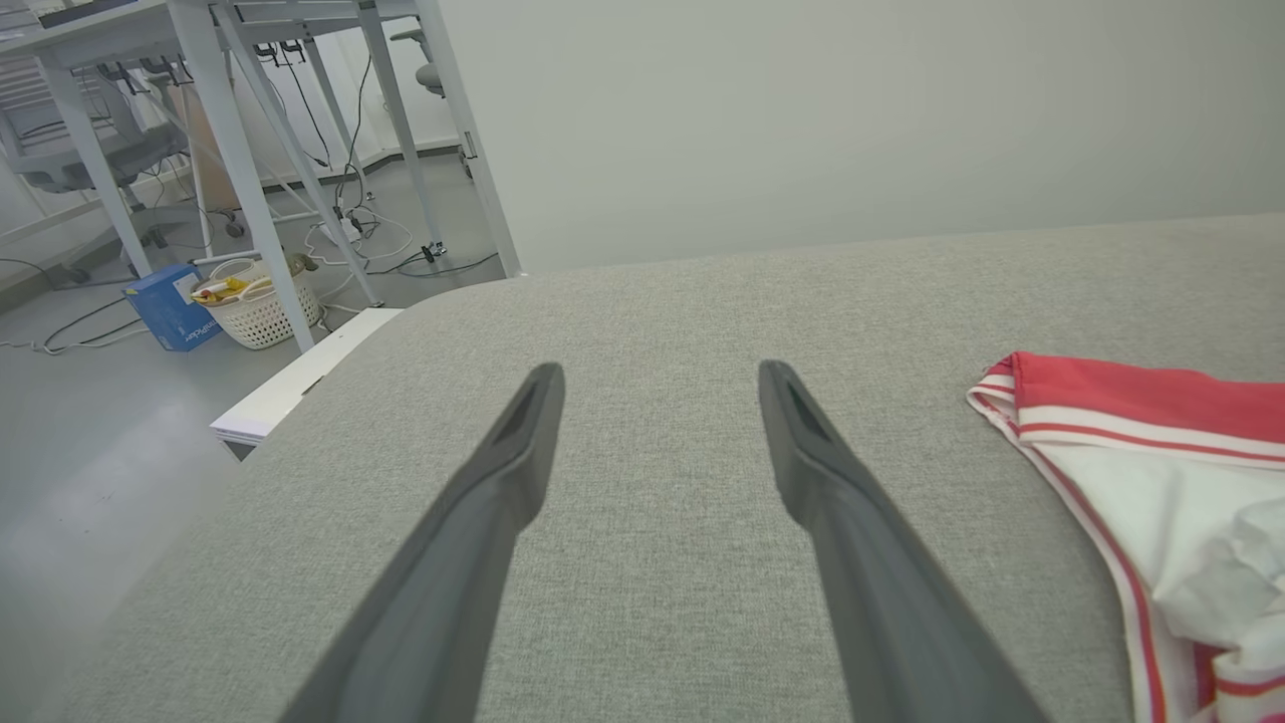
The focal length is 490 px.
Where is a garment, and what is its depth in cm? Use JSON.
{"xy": [1152, 443], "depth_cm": 19.5}
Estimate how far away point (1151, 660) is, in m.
0.147
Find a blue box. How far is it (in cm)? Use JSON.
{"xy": [181, 322], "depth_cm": 132.3}
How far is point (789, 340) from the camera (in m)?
0.309
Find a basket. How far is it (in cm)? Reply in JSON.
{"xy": [247, 314], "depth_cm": 119.3}
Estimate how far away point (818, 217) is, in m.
0.650
